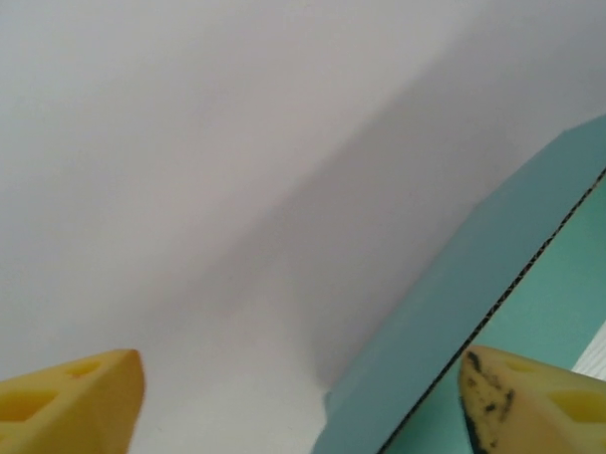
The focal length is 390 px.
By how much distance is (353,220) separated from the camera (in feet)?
0.83

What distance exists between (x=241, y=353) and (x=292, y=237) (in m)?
0.08

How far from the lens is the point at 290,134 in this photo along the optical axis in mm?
271

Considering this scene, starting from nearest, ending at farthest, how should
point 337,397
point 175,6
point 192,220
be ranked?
point 337,397 → point 192,220 → point 175,6

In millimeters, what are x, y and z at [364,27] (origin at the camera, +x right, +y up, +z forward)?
(44, 145, 281)

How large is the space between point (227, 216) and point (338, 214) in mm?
75

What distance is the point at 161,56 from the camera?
299 millimetres

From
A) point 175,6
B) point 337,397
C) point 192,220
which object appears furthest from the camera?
point 175,6

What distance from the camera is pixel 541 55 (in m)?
0.26

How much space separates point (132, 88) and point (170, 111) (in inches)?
1.60

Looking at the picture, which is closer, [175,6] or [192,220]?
[192,220]

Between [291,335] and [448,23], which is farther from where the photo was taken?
[448,23]

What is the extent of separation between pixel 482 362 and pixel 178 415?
21.6 centimetres

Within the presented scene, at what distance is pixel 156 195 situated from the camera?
0.903ft

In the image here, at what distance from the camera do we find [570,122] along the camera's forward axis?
247mm

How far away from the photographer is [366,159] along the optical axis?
0.854 feet

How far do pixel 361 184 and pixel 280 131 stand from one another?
0.224 ft

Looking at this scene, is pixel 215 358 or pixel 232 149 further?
pixel 232 149

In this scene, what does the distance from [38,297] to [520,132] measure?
1.134 feet

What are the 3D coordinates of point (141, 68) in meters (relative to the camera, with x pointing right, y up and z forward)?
(-0.127, 0.124, 0.300)

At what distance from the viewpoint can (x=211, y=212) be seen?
26.7 cm

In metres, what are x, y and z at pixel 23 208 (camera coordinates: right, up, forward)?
(-0.211, 0.014, 0.288)

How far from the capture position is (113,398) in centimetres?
8.1
